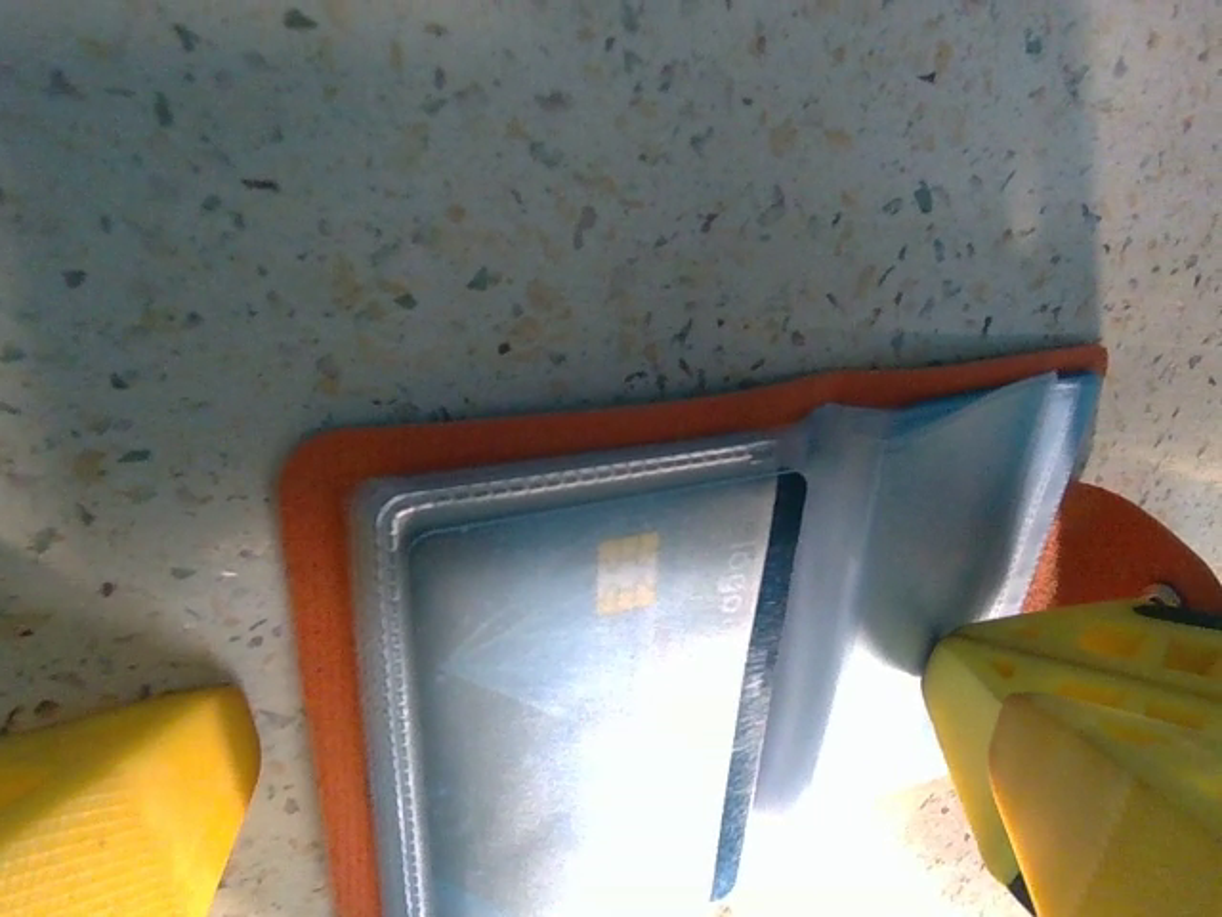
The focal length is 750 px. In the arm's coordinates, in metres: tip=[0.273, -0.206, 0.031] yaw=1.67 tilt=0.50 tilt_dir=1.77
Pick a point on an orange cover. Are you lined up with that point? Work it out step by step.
Orange cover: at (1110, 549)
Spot straight below the gripper: (589, 686)
Error right in the image ≈ 0.124 m
Error up in the image ≈ -0.013 m (as if seen from straight overhead; perspective puts the point's pixel above the landing spot)
Image right, in the arm's axes = (cos(yaw), sin(yaw)) = (cos(1.67), sin(1.67)) = (-0.099, 0.995)
Image up, in the arm's axes = (-sin(yaw), cos(yaw)) = (-0.995, -0.099)
Move = error right × image right + error up × image up = 0.124 × (-0.099, 0.995) + (-0.013) × (-0.995, -0.099) = (0.001, 0.125) m
New position = tip + move = (0.273, -0.206) + (0.001, 0.125) = (0.274, -0.081) m
Length of the move = √(0.001² + 0.125²) = 0.125 m
Lined up (within 0.02 m)? 0.125 ≥ 0.02, so no
